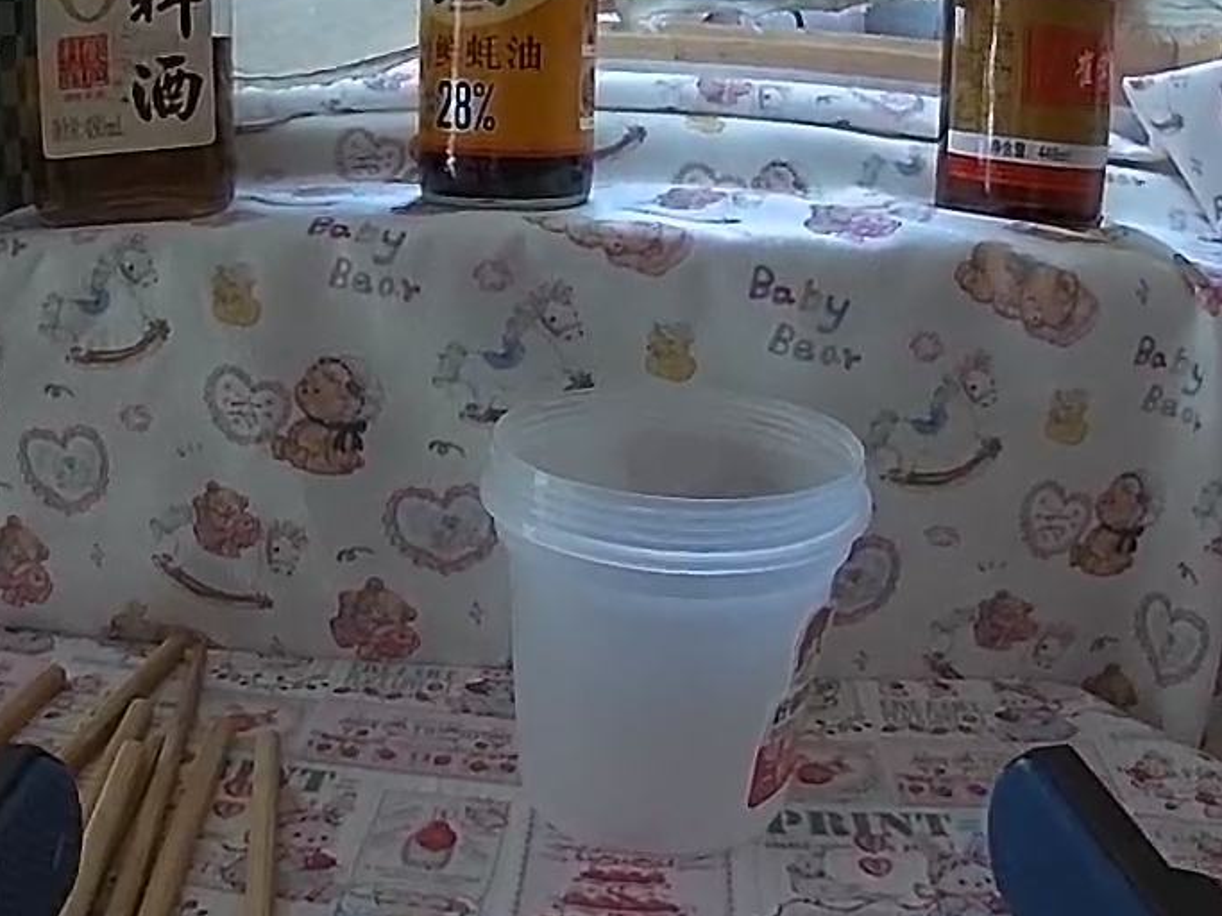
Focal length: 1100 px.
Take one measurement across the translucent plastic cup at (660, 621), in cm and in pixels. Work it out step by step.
True size ≈ 7.6 cm
Endpoints: (515, 619), (824, 625)
Size in the image = sqrt((824 - 515)^2 + (625 - 619)^2) = 309 px
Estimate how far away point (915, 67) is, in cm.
44.6
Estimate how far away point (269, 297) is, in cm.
32.5
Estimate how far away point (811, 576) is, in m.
0.248
